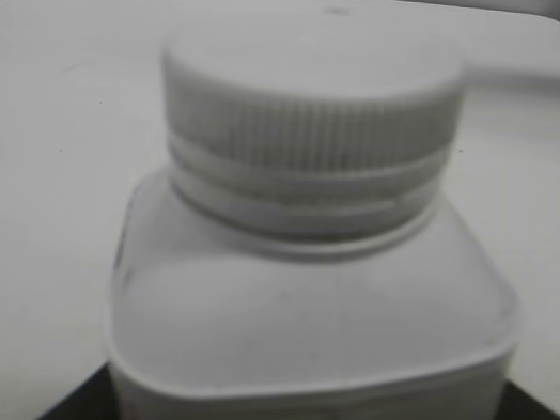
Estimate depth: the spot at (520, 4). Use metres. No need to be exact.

0.59 metres.

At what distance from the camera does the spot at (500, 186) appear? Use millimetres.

287 millimetres.

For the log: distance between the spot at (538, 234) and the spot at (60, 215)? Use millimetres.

224 millimetres.

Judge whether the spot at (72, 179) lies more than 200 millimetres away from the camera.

Yes.

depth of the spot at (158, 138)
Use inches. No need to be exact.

12 inches.

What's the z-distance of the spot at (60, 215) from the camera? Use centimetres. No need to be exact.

24 centimetres.

